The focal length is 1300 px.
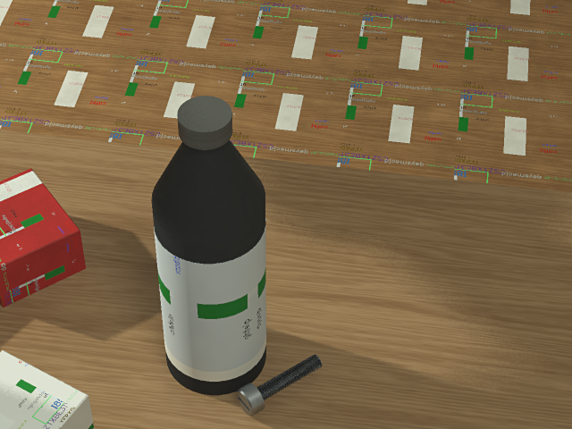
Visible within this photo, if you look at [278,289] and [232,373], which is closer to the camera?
[232,373]

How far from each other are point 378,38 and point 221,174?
56.72 inches

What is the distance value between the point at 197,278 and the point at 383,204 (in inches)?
9.53

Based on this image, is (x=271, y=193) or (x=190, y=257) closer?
(x=190, y=257)

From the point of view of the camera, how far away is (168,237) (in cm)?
74.7

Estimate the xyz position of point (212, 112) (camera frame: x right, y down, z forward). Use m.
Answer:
(-0.040, -0.056, 0.712)

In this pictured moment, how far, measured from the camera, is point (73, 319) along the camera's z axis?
0.885 m

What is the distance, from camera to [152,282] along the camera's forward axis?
0.908 metres

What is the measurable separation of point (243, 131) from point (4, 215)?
1089mm

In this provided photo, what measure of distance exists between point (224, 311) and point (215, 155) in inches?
4.37

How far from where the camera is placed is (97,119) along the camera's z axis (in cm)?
198.6

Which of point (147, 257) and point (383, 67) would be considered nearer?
point (147, 257)

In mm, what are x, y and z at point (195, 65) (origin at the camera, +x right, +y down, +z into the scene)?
(-144, -237, 2076)

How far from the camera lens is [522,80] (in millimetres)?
2057

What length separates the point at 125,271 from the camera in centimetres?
91.5

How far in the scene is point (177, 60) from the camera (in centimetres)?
208.5

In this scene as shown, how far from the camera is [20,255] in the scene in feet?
2.855
